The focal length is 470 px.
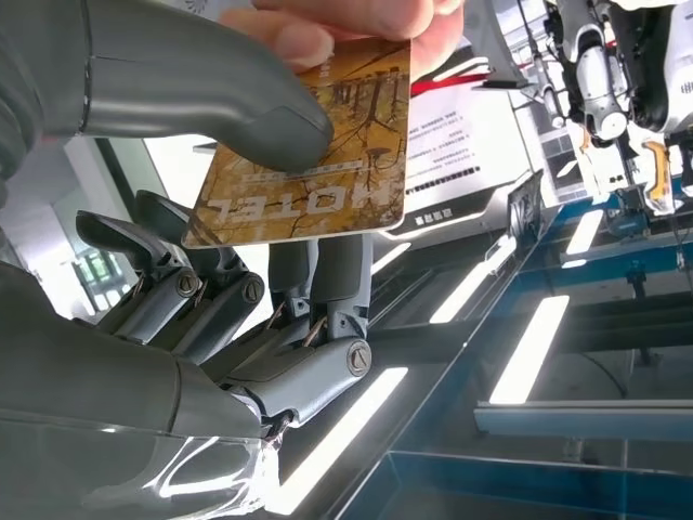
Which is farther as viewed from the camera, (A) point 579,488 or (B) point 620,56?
(A) point 579,488

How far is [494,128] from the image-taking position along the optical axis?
6.138 meters

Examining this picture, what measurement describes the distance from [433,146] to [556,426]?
4.819 metres

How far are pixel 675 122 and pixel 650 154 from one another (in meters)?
0.168

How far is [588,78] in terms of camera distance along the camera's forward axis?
1.596 m

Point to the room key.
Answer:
(343, 192)

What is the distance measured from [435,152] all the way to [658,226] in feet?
10.434

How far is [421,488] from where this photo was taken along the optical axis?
2.203m

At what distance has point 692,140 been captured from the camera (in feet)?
5.454

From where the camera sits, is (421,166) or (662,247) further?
(421,166)

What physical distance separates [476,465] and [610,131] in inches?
58.25

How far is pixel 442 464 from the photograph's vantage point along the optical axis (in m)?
2.149

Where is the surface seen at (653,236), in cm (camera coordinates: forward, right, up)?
(372.6, 239.0, 18.1)

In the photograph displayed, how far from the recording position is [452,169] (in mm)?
6437

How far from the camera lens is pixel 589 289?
3.874 meters

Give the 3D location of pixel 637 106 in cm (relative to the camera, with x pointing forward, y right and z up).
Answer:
(162.7, 98.7, 52.1)

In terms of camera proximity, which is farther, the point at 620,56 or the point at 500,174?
the point at 500,174

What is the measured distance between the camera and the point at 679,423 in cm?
186.9
